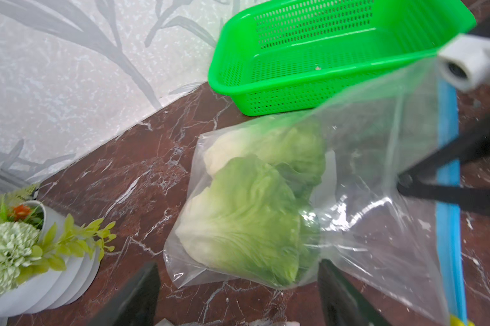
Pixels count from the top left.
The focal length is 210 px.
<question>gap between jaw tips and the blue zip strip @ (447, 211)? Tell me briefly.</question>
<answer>Straight-line range from the fingertips to the blue zip strip @ (447, 211): 5.9 inches.</answer>
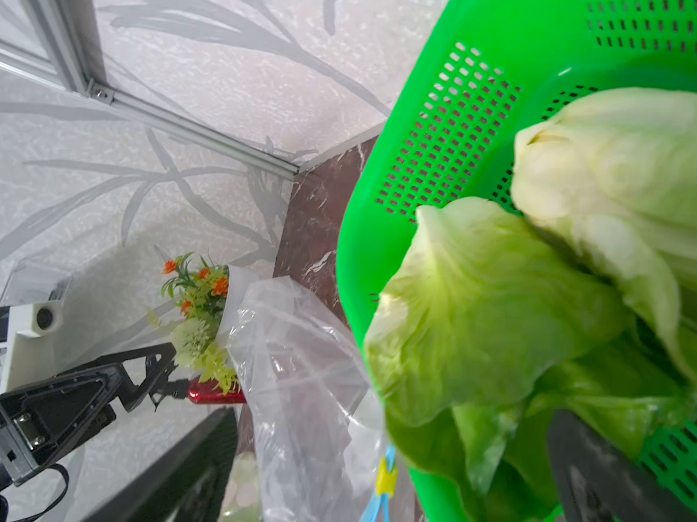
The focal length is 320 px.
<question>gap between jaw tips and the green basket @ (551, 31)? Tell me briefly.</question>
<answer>Straight-line range from the fingertips to the green basket @ (551, 31): 9.9 inches.</answer>
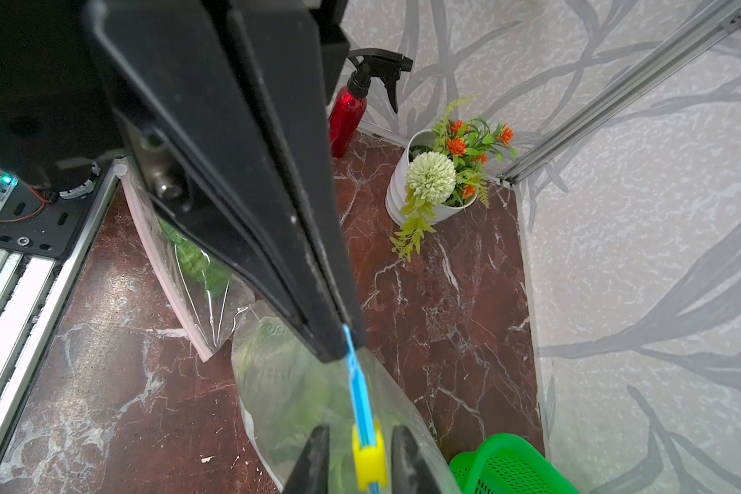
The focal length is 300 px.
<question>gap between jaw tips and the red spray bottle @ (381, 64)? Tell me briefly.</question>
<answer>Straight-line range from the fingertips to the red spray bottle @ (381, 64): 16.7 inches.</answer>
